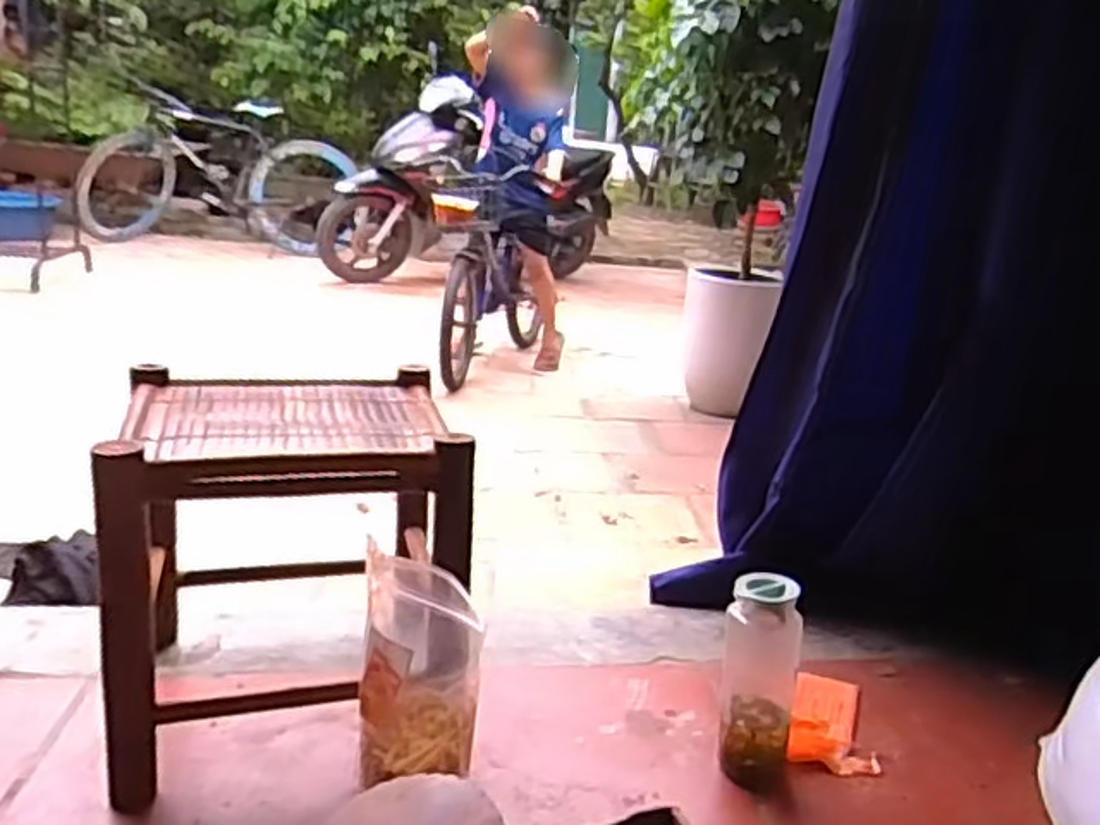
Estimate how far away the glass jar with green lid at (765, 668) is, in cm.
113.8
